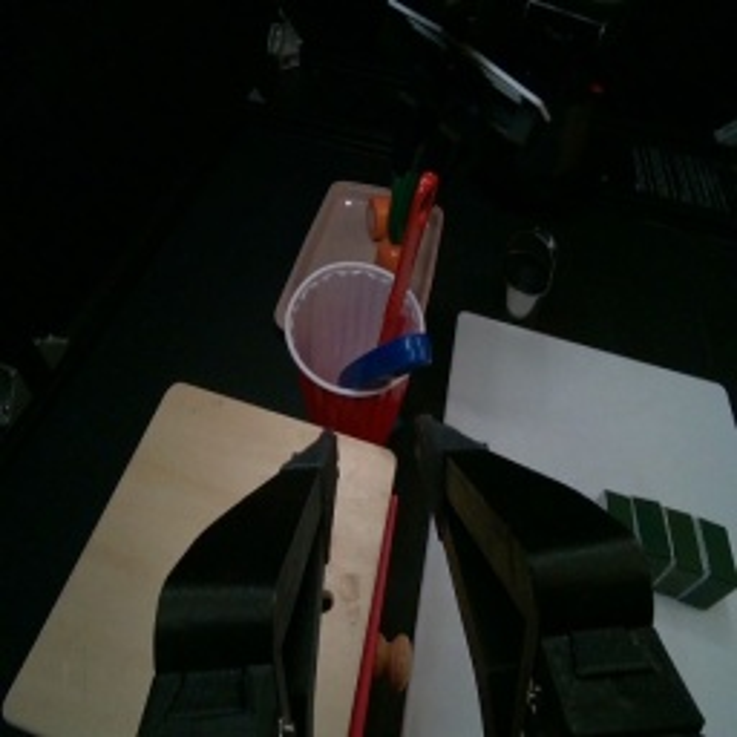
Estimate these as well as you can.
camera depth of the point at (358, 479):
26cm
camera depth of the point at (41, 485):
36cm
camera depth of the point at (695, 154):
68cm
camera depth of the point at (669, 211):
60cm
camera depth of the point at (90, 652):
21cm
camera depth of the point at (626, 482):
39cm
